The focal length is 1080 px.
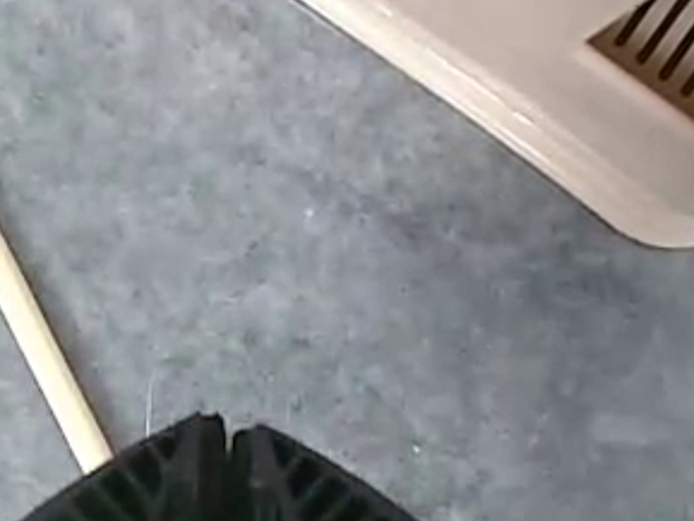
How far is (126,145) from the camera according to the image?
0.611 ft

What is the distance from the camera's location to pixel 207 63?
187 mm

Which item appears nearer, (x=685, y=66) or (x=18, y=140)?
(x=685, y=66)

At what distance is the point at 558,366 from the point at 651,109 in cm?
6.6

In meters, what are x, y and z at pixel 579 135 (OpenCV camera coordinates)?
(0.037, -0.020, 0.174)

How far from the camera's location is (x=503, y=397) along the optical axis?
19.1cm

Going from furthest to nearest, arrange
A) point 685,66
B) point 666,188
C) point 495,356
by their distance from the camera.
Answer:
point 495,356
point 666,188
point 685,66

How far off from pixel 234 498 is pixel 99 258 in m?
0.073

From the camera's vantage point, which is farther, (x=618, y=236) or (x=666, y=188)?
(x=618, y=236)

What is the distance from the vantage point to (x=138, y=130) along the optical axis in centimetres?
18.6

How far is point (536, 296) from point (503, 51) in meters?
0.052

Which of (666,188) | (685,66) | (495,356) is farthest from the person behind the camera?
(495,356)

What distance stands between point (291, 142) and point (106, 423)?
58 millimetres

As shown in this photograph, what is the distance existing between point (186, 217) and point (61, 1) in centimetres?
4.3

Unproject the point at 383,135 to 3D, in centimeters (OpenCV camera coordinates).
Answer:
(0.6, -2.2, 19.0)

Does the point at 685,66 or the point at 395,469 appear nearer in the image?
the point at 685,66

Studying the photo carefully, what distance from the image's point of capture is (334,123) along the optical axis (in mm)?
189

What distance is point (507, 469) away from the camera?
192 mm

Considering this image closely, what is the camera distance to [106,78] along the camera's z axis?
7.32 inches

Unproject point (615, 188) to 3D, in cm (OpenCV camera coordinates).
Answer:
(4.5, -1.2, 18.5)

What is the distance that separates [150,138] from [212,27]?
0.072 ft

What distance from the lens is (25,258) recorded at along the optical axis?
0.607 ft

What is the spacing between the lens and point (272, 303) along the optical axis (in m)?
0.188
